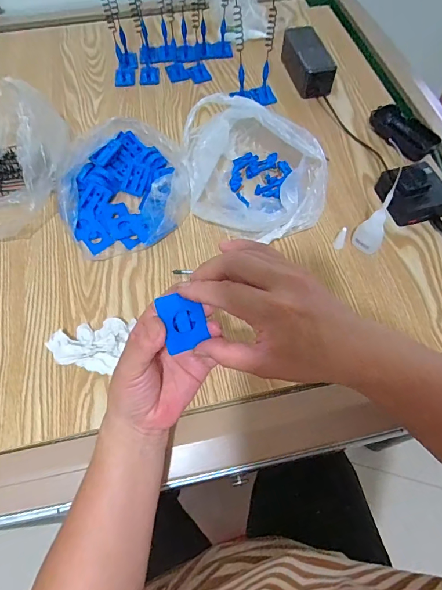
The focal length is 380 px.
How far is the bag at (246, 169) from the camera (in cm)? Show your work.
Opposite edges: (255, 102), (255, 240)
Real size ≈ 18.5 cm
Size in the image = 240 - 102 = 138 px
Distance = focal length · real size / size in the image = 380 · 18.5 / 138 = 50.9 cm
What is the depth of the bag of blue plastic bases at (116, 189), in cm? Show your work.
Opposite edges: (112, 118), (112, 256)
Real size ≈ 19.0 cm
Size in the image = 256 - 118 = 138 px
Distance = focal length · real size / size in the image = 380 · 19.0 / 138 = 52.3 cm
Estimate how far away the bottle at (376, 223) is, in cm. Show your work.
Opposite edges: (401, 172), (351, 240)
Real size ≈ 10.0 cm
Size in the image = √((401 - 351)² + (240 - 172)²) = 84 px
Distance = focal length · real size / size in the image = 380 · 10.0 / 84 = 45.2 cm
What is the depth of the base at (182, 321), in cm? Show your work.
Opposite edges: (172, 293), (189, 351)
Real size ≈ 4.5 cm
Size in the image = √((189 - 172)² + (351 - 293)²) = 60 px
Distance = focal length · real size / size in the image = 380 · 4.5 / 60 = 28.5 cm
